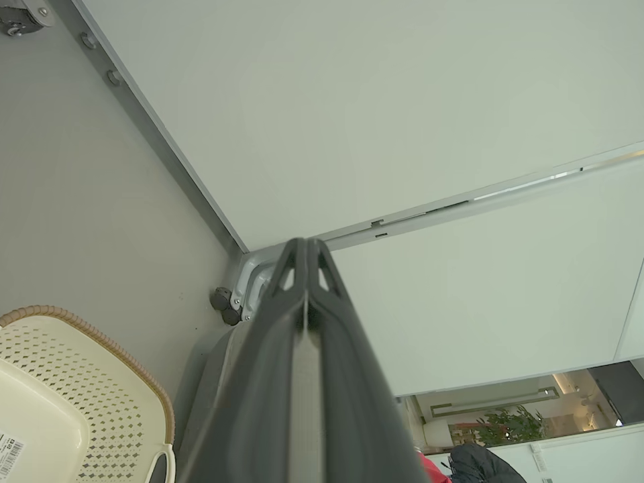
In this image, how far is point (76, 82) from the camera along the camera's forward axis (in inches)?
24.53

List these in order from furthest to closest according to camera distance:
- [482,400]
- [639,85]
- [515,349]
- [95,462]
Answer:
[482,400]
[515,349]
[639,85]
[95,462]

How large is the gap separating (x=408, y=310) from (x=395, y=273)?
199mm

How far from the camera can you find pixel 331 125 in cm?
76.2

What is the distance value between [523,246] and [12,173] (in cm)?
121.5

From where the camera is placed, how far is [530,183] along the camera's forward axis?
866 millimetres

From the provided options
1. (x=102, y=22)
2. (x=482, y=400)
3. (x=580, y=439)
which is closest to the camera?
(x=102, y=22)

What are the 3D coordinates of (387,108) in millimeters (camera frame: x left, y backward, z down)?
(-148, -738, -299)

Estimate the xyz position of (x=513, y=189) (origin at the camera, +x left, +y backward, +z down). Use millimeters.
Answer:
(-497, -878, -136)

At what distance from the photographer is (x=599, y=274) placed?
42.33 inches

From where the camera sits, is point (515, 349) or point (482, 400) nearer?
point (515, 349)

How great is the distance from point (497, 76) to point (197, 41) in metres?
0.629

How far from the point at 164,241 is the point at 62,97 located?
1.183 feet

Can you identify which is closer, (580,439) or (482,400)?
(580,439)

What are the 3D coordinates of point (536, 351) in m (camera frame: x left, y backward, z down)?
(-0.845, -1.346, 0.432)

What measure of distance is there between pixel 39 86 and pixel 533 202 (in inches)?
45.56

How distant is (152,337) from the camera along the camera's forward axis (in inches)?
26.07

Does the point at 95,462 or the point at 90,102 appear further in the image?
the point at 90,102

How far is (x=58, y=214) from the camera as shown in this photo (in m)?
0.526

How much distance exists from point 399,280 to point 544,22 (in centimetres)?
73.8

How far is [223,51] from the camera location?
0.652m

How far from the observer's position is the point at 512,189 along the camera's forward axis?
0.878m

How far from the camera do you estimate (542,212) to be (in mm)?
925
